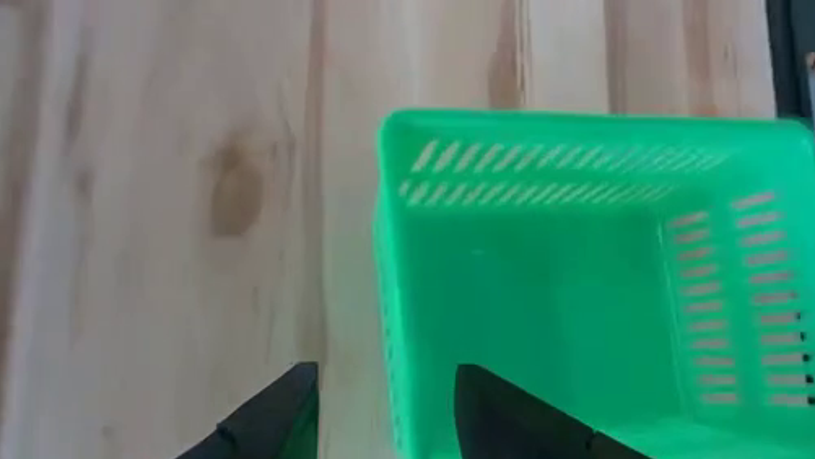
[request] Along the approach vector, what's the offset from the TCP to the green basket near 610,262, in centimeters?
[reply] About 11.0 centimeters.
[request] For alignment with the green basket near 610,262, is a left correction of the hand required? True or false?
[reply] False.
